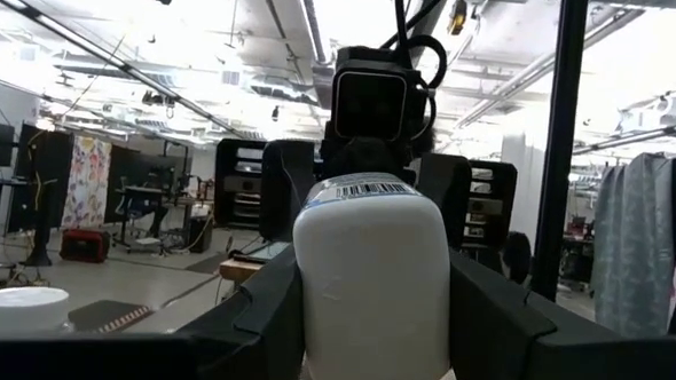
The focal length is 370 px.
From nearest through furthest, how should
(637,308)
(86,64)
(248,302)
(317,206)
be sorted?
1. (248,302)
2. (317,206)
3. (637,308)
4. (86,64)

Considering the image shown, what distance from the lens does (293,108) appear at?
5.347 metres

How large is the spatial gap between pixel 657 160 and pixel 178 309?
145.92 inches

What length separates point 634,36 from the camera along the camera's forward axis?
3073mm

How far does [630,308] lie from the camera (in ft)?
7.378

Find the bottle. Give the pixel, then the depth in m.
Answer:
[371,283], 0.085 m

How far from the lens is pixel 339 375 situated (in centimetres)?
8.8

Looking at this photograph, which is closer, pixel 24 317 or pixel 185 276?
pixel 24 317

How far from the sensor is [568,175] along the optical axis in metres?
0.661

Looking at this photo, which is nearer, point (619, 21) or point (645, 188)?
point (645, 188)

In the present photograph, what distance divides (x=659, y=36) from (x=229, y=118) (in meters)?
4.827

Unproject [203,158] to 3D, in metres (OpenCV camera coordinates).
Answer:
(-1.963, -0.459, 5.437)

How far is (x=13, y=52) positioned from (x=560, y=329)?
6168mm

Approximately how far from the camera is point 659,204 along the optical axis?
2297 mm

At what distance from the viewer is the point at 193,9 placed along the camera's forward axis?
3.728m

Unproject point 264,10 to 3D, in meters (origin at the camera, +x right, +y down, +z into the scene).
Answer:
(-0.718, -1.741, 3.628)

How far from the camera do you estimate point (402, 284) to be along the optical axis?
8.5 cm

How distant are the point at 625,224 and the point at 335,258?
298.9 cm
